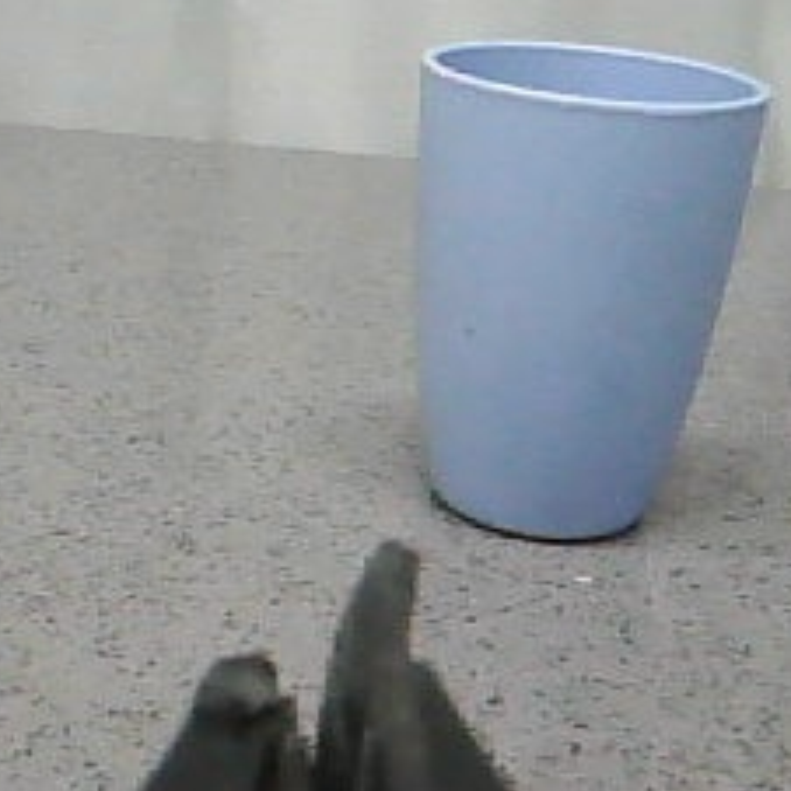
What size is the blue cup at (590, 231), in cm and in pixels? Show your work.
Real size ≈ 12.1 cm
Edge pixels: (581, 538), (596, 48)
Size in pixels = √((596 − 581)² + (538 − 48)²) = 490 px
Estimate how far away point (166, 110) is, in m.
0.786
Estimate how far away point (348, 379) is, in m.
0.498
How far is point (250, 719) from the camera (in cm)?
11.0
